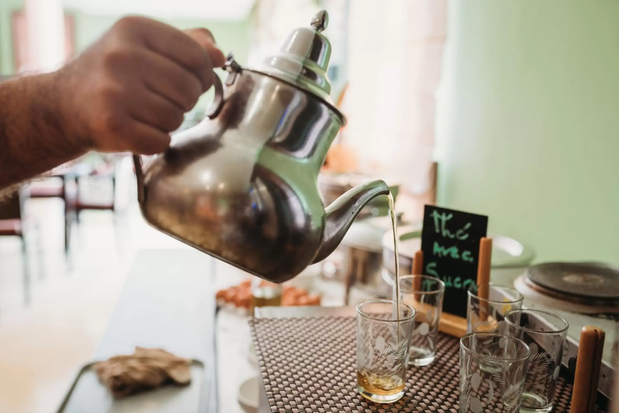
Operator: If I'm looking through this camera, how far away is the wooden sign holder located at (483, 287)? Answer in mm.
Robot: around 779 mm
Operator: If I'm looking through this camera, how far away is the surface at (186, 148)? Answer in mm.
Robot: around 579 mm
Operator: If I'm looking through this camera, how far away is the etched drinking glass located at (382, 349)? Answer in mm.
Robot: around 683 mm
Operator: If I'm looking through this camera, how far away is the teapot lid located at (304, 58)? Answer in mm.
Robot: around 591 mm
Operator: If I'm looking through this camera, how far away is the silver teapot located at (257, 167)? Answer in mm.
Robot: around 559 mm
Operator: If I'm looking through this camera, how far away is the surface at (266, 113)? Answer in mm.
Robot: around 577 mm
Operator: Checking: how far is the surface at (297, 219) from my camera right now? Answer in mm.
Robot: around 565 mm
